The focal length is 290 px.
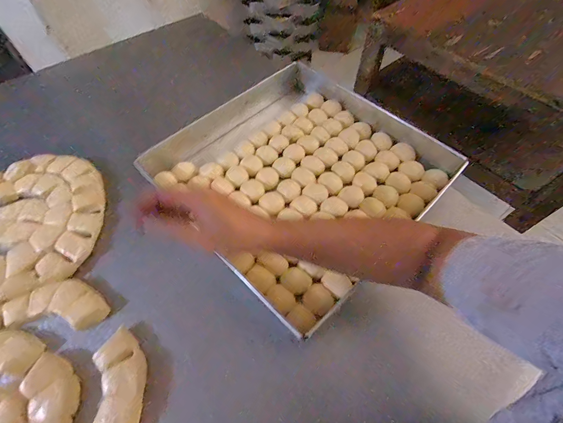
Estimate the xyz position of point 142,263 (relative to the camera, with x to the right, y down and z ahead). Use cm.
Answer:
(-22.0, 8.3, 45.3)

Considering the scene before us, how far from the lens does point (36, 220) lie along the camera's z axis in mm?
480

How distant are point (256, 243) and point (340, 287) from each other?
0.14m

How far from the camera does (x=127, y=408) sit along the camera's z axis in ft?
1.11

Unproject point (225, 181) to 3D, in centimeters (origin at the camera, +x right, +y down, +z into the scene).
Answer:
(-10.3, -5.5, 52.3)

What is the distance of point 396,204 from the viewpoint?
49.8cm

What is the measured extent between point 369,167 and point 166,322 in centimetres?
42.8

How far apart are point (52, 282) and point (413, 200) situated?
58.4cm

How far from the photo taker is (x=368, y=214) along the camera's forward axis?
486 mm

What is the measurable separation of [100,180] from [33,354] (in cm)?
29.3

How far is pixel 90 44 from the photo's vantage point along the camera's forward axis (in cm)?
179.9

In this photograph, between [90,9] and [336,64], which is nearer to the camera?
[336,64]

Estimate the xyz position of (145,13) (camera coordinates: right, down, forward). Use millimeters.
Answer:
(-849, -1238, 1789)

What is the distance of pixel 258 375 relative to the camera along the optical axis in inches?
15.04

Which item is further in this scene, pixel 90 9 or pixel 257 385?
pixel 90 9

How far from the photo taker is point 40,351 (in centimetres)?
38.1

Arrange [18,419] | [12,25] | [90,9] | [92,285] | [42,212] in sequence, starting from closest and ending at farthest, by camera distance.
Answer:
[18,419]
[92,285]
[42,212]
[12,25]
[90,9]

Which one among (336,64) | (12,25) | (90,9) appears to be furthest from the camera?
(90,9)

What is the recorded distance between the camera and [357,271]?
0.42 m

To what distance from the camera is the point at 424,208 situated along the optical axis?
0.48 metres

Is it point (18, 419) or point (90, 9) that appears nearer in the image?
point (18, 419)

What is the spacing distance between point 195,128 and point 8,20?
5.210 feet

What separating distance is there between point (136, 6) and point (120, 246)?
6.385 feet
